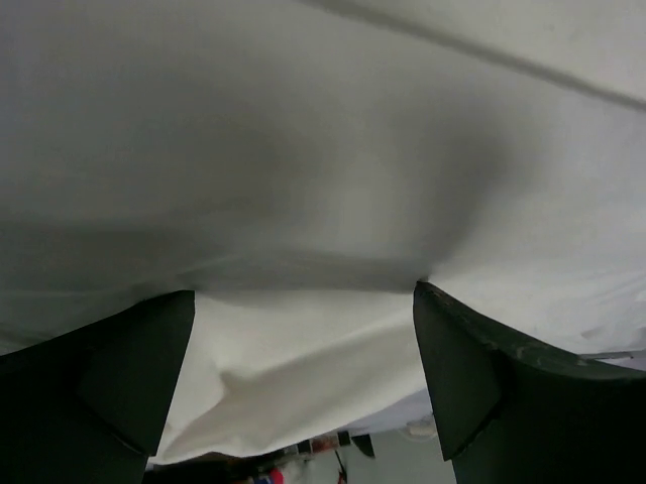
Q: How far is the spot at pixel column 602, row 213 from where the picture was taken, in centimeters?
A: roughly 15.8 centimeters
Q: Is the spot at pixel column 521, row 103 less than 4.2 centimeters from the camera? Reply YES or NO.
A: NO
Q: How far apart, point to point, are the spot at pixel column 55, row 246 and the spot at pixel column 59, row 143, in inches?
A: roughly 1.5 inches
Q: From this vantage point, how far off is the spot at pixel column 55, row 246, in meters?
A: roughly 0.107 meters
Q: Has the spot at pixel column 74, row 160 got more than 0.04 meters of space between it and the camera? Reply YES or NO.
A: YES
